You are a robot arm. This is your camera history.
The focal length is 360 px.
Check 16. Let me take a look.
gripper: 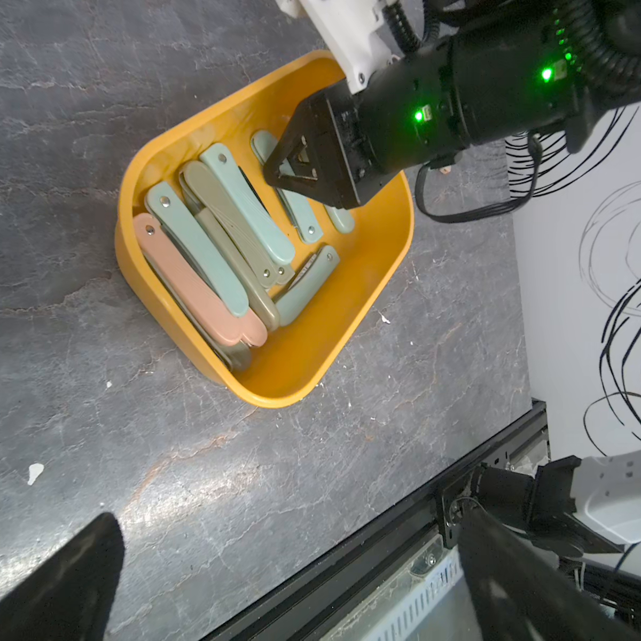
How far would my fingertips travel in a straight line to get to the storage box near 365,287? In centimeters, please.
around 21.3cm
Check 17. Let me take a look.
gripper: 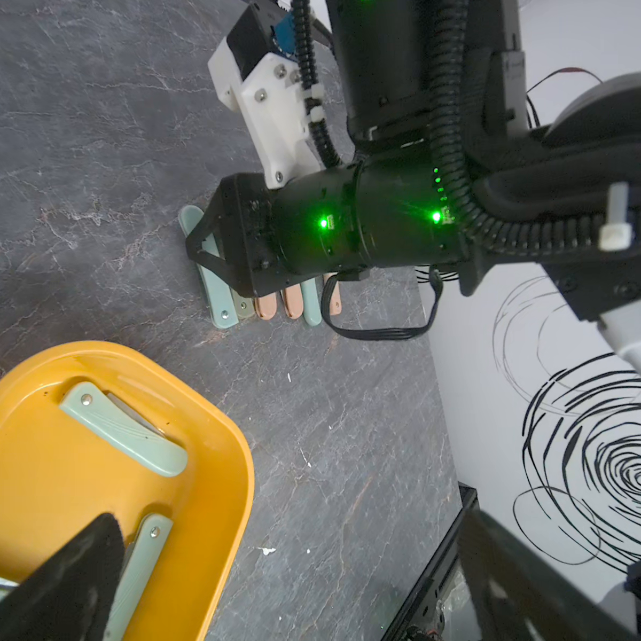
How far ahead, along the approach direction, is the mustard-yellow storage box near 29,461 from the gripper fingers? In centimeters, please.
around 9.3cm
